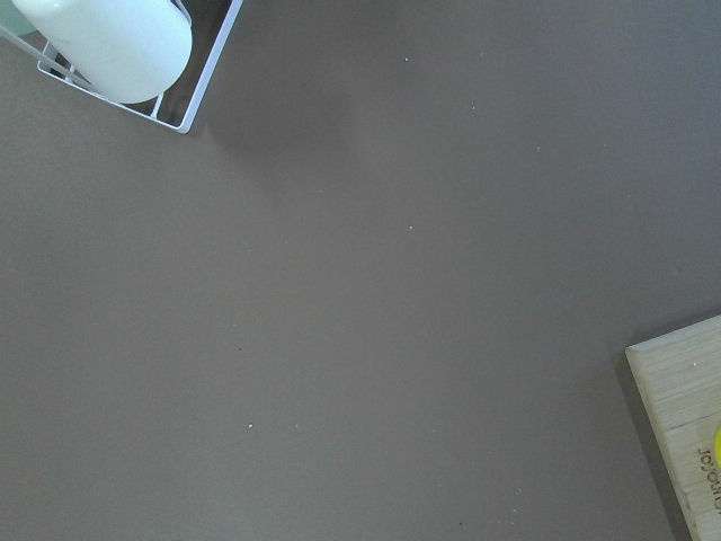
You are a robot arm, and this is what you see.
Question: Find the distance between the surface at (152, 204) and the camera. Give it in cm. Number only.
Answer: 42.9

Question: How far does the camera sit from the surface at (553, 342), in cm? Number only.
Answer: 41.0

Question: The surface at (23, 124) — depth, in cm? Number only.
Answer: 43.6

Question: depth from camera for the surface at (332, 373)
Give it in cm. Number only.
Answer: 41.9

Question: How far away from the viewer does the surface at (450, 481) sit, in cm? Number only.
Answer: 41.3

Question: Checking: how far is the surface at (623, 301) from my camera right now, in cm? Number only.
Answer: 40.7

Question: please estimate depth for the surface at (273, 79)
Give it in cm. Number only.
Answer: 42.5

